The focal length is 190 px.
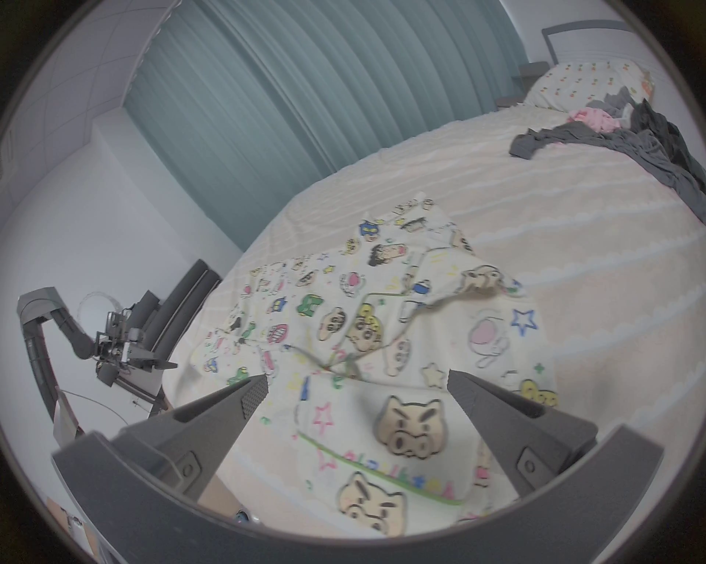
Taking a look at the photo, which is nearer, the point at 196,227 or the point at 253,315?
the point at 253,315

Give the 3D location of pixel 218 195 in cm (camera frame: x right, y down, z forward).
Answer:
(-144.0, -93.0, 166.7)

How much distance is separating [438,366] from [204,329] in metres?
0.683

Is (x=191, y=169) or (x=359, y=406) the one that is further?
(x=191, y=169)

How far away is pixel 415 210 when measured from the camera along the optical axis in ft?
1.072

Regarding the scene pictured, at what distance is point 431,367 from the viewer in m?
0.143

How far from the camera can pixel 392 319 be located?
19.3 cm

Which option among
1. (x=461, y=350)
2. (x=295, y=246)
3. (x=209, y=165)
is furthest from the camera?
(x=209, y=165)

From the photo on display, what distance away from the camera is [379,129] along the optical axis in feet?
3.640

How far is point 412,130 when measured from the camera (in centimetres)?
107.6

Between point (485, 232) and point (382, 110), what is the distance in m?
1.355

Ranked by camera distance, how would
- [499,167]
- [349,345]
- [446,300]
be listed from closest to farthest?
[446,300] → [349,345] → [499,167]

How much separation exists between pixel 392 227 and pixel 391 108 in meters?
1.279

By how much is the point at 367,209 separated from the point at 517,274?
369 millimetres

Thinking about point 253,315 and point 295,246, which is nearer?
point 253,315

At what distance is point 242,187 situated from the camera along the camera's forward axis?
1.601 metres

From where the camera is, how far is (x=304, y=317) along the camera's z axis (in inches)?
11.03

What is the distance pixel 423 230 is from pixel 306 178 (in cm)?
154.9

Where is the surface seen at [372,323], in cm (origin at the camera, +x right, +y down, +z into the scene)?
(2.1, 4.3, 19.8)

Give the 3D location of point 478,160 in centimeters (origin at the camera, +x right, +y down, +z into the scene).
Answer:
(29.6, -28.7, 35.0)

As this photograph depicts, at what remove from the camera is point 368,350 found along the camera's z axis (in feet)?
0.625

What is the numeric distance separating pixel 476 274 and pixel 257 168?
192.2 cm

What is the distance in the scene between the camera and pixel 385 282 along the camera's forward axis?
9.55 inches
